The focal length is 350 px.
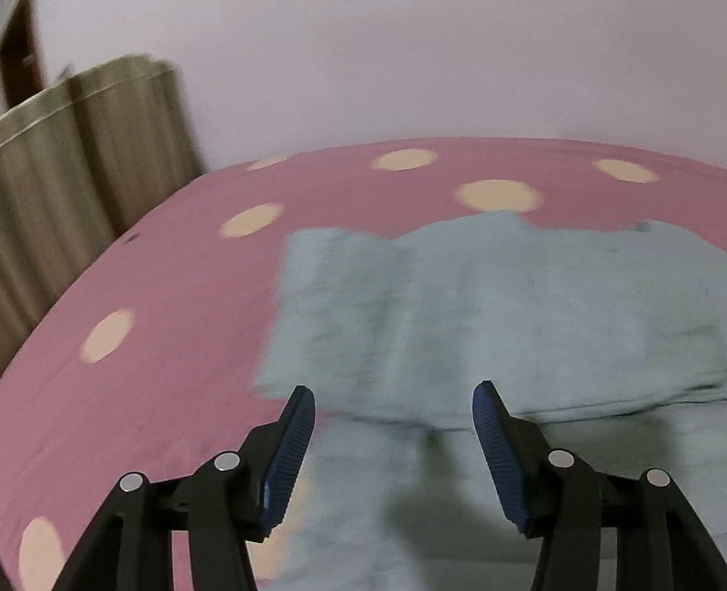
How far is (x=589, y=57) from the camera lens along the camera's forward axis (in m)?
0.447

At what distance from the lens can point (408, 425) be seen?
7.78 inches

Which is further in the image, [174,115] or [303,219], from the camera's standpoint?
[174,115]

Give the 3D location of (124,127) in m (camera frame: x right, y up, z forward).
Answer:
(-0.626, 0.430, 0.663)

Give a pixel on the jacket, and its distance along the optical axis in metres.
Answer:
[532, 322], 0.242 metres

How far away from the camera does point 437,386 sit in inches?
8.52

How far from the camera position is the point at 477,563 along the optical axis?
12.5 cm

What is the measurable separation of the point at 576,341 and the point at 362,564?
8.07 inches

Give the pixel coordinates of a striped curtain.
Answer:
(49, 197)

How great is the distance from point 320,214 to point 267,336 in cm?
23.5

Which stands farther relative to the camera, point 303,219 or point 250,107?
point 250,107

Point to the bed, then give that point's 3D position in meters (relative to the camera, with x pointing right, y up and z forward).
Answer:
[174, 277], at (-0.277, 0.027, 0.455)

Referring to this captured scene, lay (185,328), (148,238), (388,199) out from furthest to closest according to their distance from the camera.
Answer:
1. (148,238)
2. (388,199)
3. (185,328)

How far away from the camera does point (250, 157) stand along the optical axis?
2.858 feet

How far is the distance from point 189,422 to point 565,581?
0.959 ft

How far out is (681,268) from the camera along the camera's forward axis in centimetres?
24.2

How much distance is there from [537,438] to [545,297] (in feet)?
0.697

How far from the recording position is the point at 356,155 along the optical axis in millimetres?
670

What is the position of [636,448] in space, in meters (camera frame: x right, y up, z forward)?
(0.158, -0.090, 0.143)

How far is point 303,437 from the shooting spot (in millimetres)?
99
